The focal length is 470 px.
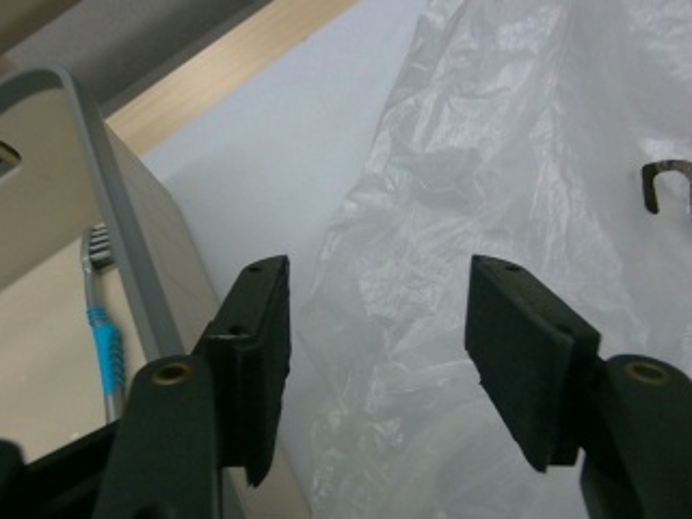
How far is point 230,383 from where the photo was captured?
72 mm

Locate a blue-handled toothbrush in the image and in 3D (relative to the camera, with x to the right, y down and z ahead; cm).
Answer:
(104,347), at (-11.3, 4.1, 21.7)

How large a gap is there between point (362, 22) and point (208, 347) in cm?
27.5

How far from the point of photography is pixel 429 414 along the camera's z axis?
17.6cm

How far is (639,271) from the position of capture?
17.5 centimetres

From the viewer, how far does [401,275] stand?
0.205 metres

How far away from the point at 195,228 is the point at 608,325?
20.1cm

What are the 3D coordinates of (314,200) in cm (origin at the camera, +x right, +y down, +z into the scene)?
(-1.6, -3.0, 23.9)

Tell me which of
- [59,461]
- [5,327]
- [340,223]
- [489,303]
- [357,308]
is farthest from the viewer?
[5,327]

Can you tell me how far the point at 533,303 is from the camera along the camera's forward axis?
3.16 inches

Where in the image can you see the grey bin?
[115,195]

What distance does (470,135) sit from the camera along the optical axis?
0.745ft

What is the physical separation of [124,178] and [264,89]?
0.141 m

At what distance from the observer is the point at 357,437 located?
18.0cm

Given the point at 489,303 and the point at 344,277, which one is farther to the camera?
the point at 344,277

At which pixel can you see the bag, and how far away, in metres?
[533, 163], 0.209 metres

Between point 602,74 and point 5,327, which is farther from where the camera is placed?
point 5,327

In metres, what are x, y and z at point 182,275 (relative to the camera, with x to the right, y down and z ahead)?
(-0.066, 0.007, 0.189)

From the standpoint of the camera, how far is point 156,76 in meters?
1.595

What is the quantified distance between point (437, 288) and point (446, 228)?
0.029 m
